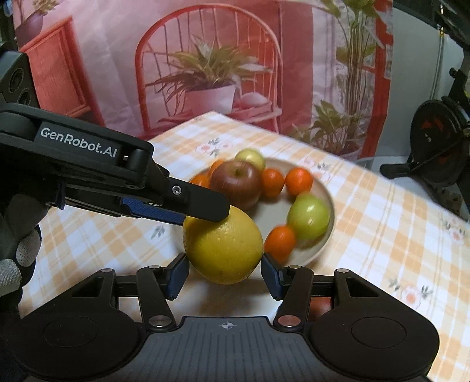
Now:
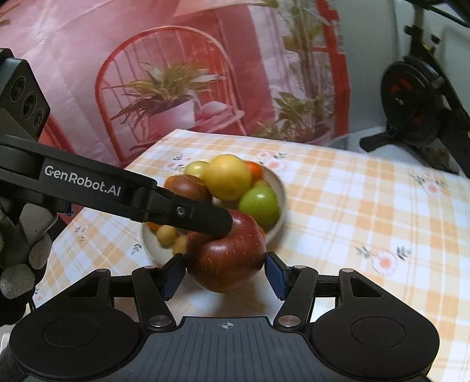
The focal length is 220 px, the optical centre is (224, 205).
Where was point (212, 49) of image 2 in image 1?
[267, 40]
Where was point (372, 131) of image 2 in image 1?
[394, 159]
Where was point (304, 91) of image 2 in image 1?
[344, 105]
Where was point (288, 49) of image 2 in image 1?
[339, 61]
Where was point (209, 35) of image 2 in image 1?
[267, 26]
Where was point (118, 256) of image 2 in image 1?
[134, 235]
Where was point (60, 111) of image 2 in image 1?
[93, 65]
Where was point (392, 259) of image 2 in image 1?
[416, 296]
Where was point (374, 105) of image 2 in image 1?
[401, 135]
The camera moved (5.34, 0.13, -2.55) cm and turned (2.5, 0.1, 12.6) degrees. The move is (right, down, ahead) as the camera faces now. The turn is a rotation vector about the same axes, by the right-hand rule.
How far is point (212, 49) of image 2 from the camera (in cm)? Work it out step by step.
Same point in image 1: (267, 40)
Lens distortion: too large to triangulate
Depth ≈ 51.8 cm
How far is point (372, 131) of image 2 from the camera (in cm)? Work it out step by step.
Same point in image 1: (394, 159)
Lens distortion: too large to triangulate
Depth ≈ 115.6 cm
